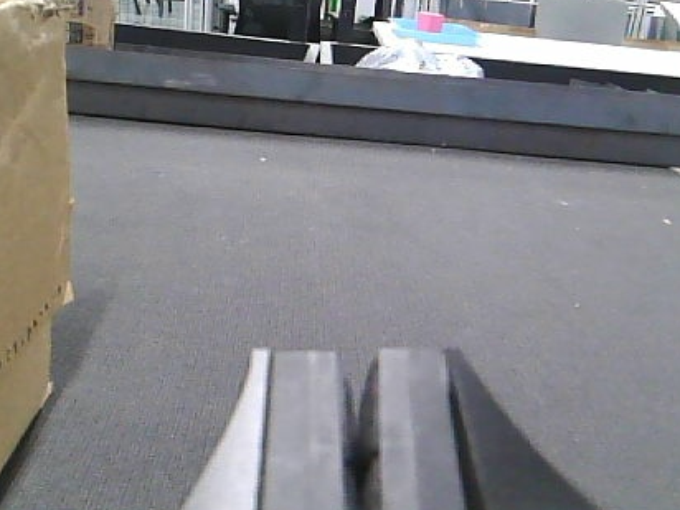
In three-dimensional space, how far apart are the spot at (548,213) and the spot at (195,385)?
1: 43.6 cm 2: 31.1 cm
1
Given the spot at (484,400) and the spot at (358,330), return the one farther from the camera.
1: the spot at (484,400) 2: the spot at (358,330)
2
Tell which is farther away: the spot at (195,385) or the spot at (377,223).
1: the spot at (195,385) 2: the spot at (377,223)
2
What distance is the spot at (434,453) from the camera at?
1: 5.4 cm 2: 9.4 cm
2
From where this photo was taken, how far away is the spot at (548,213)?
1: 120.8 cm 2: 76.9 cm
2
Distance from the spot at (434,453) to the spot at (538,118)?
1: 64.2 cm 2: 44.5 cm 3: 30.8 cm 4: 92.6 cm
4
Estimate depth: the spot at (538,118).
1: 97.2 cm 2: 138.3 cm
1
